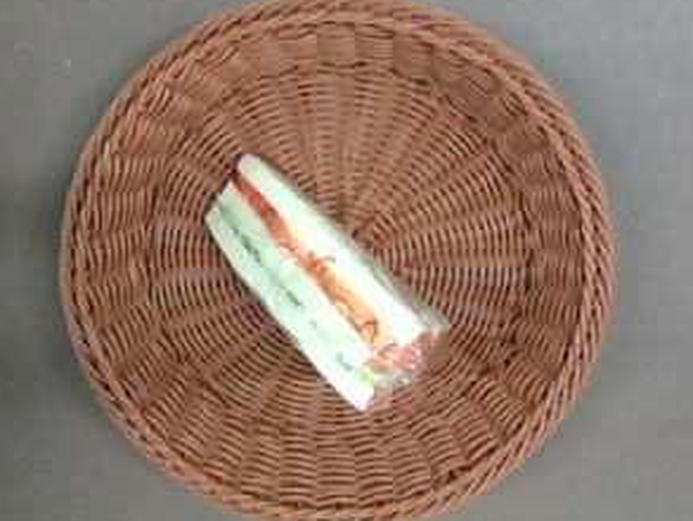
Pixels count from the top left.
Let me know the depth of the spot at pixel <403, 15>. Answer in a sentence. The distance between the lens and the spot at pixel <403, 15> is 46.0 centimetres.
Along the optical axis, what's the offset from the spot at pixel <344, 259> to the spot at pixel <190, 309>? Answer in a sentence. The distance from the camera to the spot at pixel <190, 309> minus the distance to the spot at pixel <344, 259> comes out to 8.7 centimetres.
The spot at pixel <502, 238> closer than 90 centimetres to the lens? (Y/N) Y
Tell me the distance between the camera and the spot at pixel <65, 176>. Answer in a sentence. In this image, the depth of the spot at pixel <65, 176> is roughly 53.1 centimetres.
The spot at pixel <46, 503> — depth? Answer in a sentence. The z-distance from the camera to the spot at pixel <46, 503> is 57.3 centimetres.
